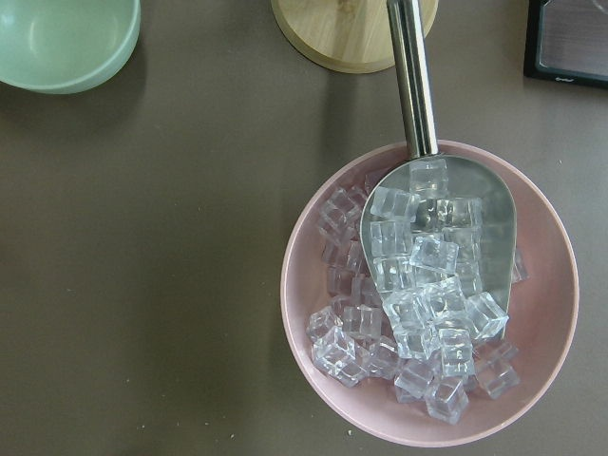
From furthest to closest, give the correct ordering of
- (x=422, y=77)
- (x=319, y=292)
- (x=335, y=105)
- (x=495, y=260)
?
(x=335, y=105) > (x=319, y=292) > (x=495, y=260) > (x=422, y=77)

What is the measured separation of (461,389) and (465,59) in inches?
11.25

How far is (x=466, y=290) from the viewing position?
0.977 feet

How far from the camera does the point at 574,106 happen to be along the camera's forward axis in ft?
1.332

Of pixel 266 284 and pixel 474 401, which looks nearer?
pixel 474 401

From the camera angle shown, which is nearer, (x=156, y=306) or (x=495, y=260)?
(x=495, y=260)

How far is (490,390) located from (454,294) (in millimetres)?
79

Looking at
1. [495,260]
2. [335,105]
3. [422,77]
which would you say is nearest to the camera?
[422,77]

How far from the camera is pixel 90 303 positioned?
0.365 meters

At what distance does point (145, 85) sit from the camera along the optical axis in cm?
37.8

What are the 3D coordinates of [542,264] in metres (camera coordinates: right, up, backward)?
(0.173, -0.028, -0.320)

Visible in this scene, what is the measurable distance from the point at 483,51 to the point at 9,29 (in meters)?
0.404

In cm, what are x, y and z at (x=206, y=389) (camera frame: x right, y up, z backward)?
(-8.3, -13.6, -36.9)

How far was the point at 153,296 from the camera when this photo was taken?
36.9 cm

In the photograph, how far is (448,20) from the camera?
1.319 ft

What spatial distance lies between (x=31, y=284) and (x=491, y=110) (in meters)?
0.426

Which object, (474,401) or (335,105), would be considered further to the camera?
(335,105)

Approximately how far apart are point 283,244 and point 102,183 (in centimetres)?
16.2

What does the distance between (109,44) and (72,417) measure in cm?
30.9

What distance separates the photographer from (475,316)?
295mm

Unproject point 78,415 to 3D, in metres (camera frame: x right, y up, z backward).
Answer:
(-0.186, -0.155, -0.359)

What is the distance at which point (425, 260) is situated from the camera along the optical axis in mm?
293

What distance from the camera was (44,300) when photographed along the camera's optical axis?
36.2 cm
